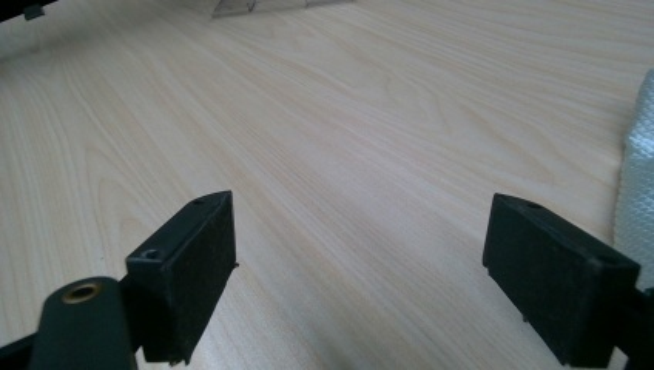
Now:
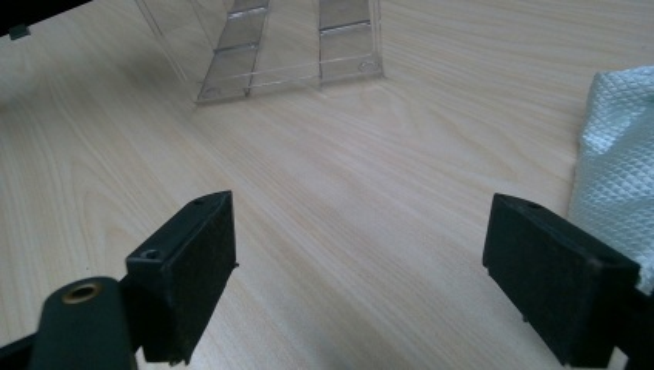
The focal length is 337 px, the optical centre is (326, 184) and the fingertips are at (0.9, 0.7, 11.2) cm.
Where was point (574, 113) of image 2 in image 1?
[619, 112]
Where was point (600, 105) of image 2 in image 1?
[651, 105]
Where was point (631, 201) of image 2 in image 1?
out of view
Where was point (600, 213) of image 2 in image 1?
out of view
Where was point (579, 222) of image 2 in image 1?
[629, 232]
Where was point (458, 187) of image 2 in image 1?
[491, 188]
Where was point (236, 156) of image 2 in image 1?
[255, 147]
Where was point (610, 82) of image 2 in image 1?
out of view
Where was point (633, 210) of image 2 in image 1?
out of view
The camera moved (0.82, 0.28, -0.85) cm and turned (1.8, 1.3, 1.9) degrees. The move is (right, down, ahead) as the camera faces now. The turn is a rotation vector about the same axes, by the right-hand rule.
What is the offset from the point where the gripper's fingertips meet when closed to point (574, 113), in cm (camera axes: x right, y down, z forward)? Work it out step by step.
Match in image 1: (619, 112)
Lens distortion: small
With the camera's turn undone = (619, 112) rotated by (-1.8, -1.3, -1.9) degrees = (602, 115)
Disparity in x = 602 - 574 = 28 px
Pixels from centre = 602 - 326 = 276 px
Depth = (focal length * move right - pixels from centre * move ahead) / disparity = (337 * 0.82 - 276 * (-0.85)) / 28 = (276.34 - (-234.6)) / 28 = 510.94 / 28 = 18.2 cm
Right of the camera ≈ 13.6 cm
Down from the camera ≈ -3.9 cm
Offset = (right, down, depth) - fingertips = (13.6, -3.9, 18.2) - (0.9, 0.7, 11.2) = (12.7, -4.6, 7.0) cm
Would the fingertips close on that exact spot? no
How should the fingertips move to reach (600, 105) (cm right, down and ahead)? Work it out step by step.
Match in image 1: (651, 105)
Lens distortion: small
With the camera's turn undone = (651, 105) rotated by (-1.8, -1.3, -1.9) degrees = (632, 107)
Disparity in x = 632 - 600 = 32 px
Pixels from centre = 632 - 326 = 306 px
Depth = (focal length * move right - pixels from centre * move ahead) / disparity = (337 * 0.82 - 306 * (-0.85)) / 32 = (276.34 - (-260.1)) / 32 = 536.44 / 32 = 16.8 cm
Right of the camera ≈ 13.8 cm
Down from the camera ≈ -4.0 cm
Offset = (right, down, depth) - fingertips = (13.8, -4.0, 16.8) - (0.9, 0.7, 11.2) = (12.9, -4.7, 5.6) cm
Would the fingertips close on that exact spot? no
